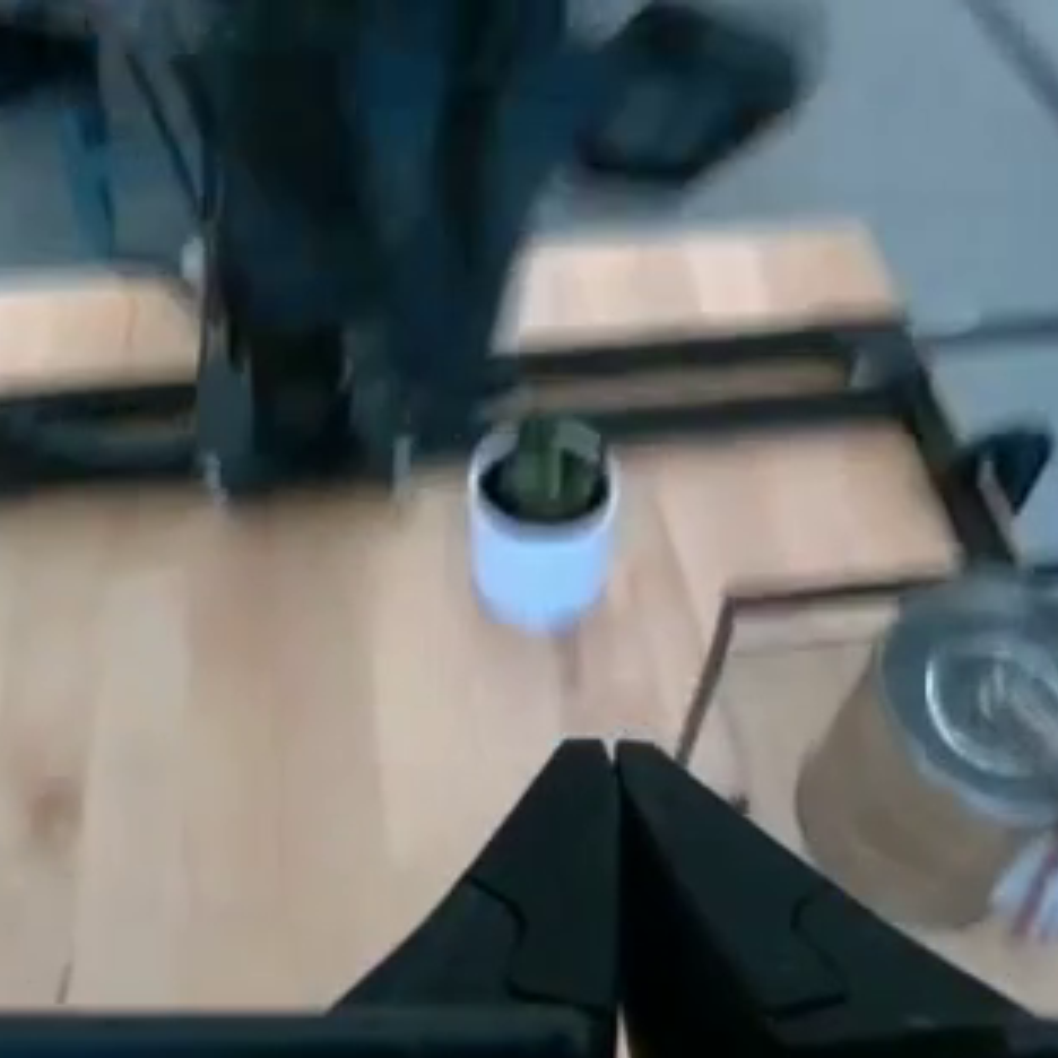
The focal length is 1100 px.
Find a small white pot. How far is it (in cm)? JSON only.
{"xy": [537, 561], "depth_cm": 54.7}
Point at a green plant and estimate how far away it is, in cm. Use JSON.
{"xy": [554, 473], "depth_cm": 54.5}
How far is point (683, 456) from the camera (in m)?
0.65
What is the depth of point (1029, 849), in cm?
28.1
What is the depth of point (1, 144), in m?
2.19
